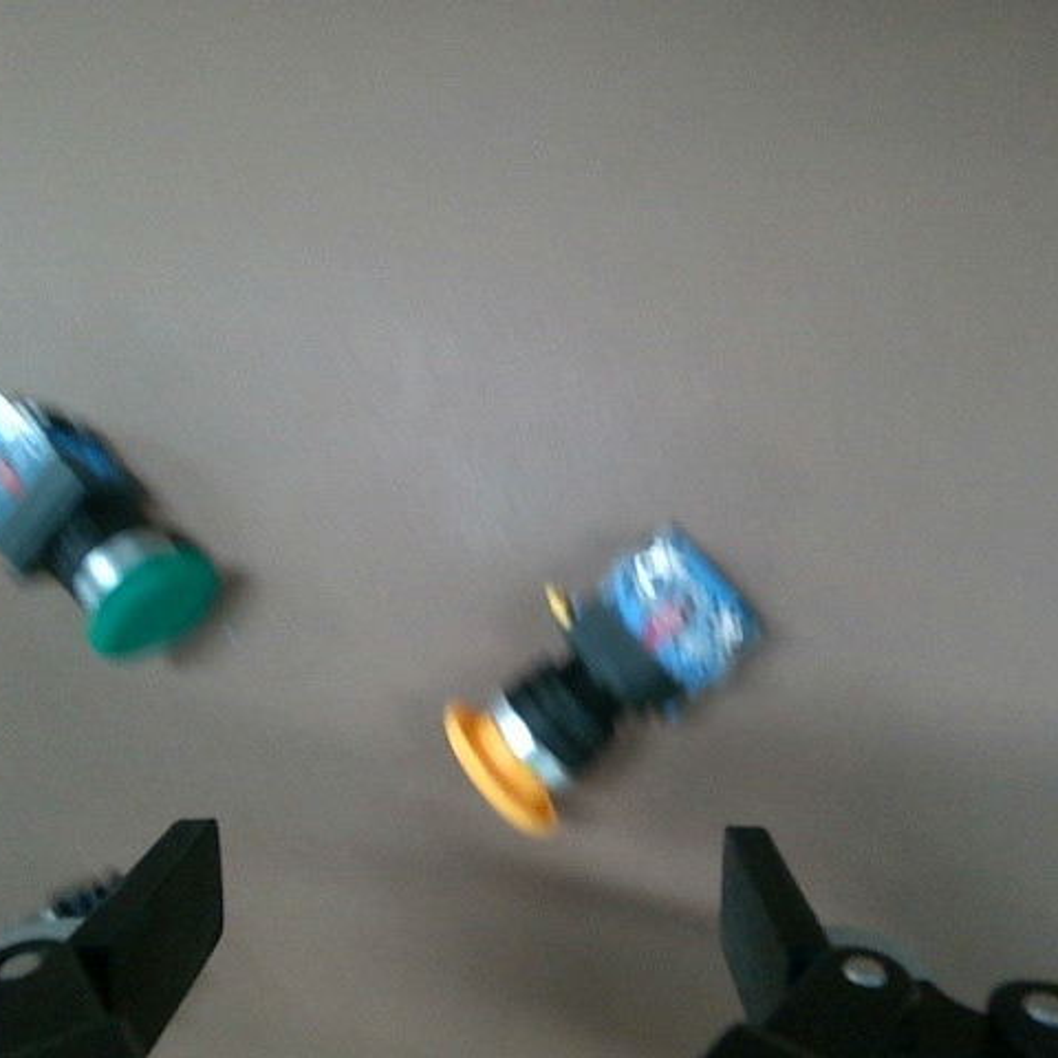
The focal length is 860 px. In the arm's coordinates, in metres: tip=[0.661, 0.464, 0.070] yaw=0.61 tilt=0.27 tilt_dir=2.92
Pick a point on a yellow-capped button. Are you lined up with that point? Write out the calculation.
Yellow-capped button: pixel (602, 675)
Going straight down, the gripper lands at: (523, 795)
Error right in the picture ≈ 0.020 m
Error up in the picture ≈ 0.029 m
Picture right, in the arm's axes = (cos(yaw), sin(yaw)) = (cos(0.61), sin(0.61)) = (0.820, 0.573)
Picture up, in the arm's axes = (-sin(yaw), cos(yaw)) = (-0.573, 0.820)
Move = error right × picture right + error up × picture up = 0.020 × (0.820, 0.573) + 0.029 × (-0.573, 0.820) = (0.000, 0.035) m
New position = tip + move = (0.661, 0.464) + (0.000, 0.035) = (0.661, 0.499) m
Length of the move = √(0.000² + 0.035²) = 0.035 m
Lined up (within 0.02 m)? 0.035 ≥ 0.02, so no
